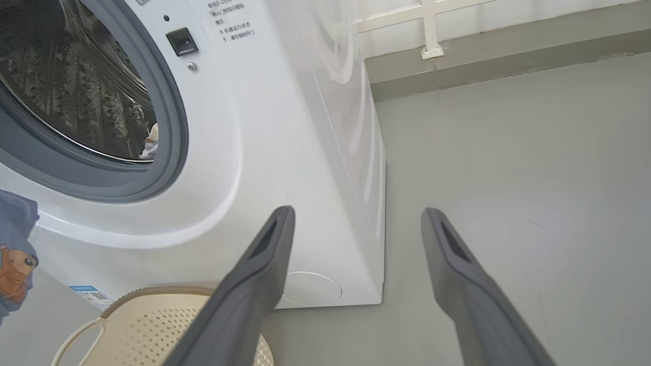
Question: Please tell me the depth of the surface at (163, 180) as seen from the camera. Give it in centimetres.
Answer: 40.4 centimetres.

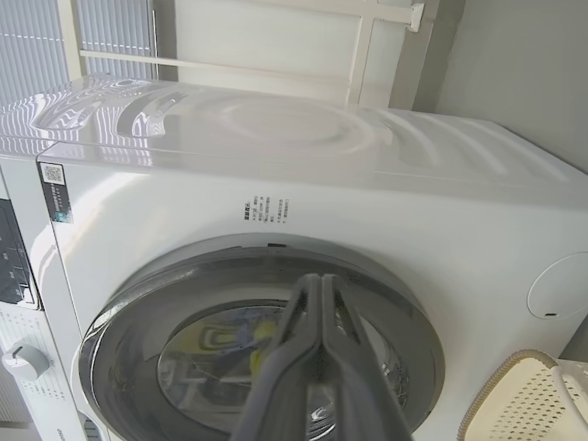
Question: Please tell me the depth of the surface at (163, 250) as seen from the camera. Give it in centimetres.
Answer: 41.6 centimetres.

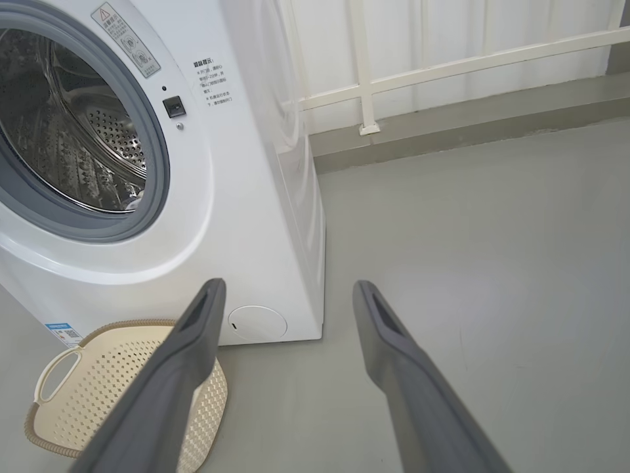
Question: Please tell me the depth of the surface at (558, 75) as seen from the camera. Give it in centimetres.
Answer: 113.3 centimetres.

